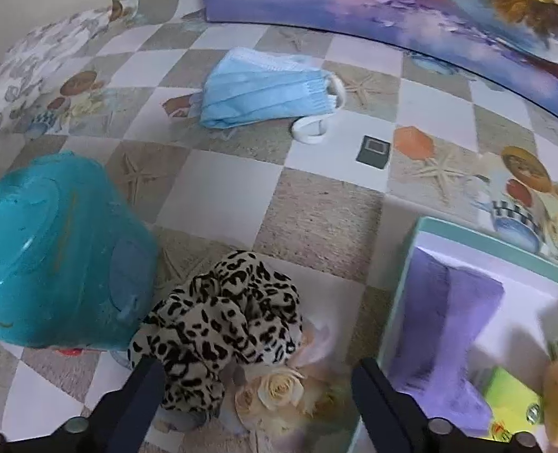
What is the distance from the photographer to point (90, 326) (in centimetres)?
10.6

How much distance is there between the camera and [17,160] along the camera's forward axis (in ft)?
0.789

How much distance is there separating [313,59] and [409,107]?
9.2cm

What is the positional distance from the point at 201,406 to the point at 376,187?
0.527 feet

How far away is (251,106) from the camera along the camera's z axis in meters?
0.208

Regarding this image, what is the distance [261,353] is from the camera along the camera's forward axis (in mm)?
136

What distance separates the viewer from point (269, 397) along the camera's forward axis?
0.147m

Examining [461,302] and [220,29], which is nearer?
[461,302]

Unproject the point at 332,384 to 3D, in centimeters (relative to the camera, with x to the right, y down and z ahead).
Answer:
(2.8, 7.9, 14.9)

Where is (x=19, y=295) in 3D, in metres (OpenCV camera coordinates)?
(-0.094, 0.021, 0.088)

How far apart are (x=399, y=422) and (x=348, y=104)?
216mm

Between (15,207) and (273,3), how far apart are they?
29.3cm

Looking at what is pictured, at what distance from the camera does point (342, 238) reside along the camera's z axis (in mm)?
184

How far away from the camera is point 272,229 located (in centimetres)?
18.8

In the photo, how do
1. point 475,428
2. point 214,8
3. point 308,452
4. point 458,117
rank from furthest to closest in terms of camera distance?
point 214,8 → point 458,117 → point 308,452 → point 475,428

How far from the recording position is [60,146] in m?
0.239

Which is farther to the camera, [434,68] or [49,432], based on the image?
[434,68]

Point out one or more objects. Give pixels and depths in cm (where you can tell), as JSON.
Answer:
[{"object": "teal-rimmed tray", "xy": [407, 272]}, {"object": "leopard-print scrunchie", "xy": [228, 324], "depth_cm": 13.5}, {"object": "purple cloth", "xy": [442, 324], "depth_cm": 12.1}, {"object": "teal plastic case", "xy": [48, 250], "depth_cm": 9.4}, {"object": "white tape roll", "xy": [310, 129], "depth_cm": 21.9}]
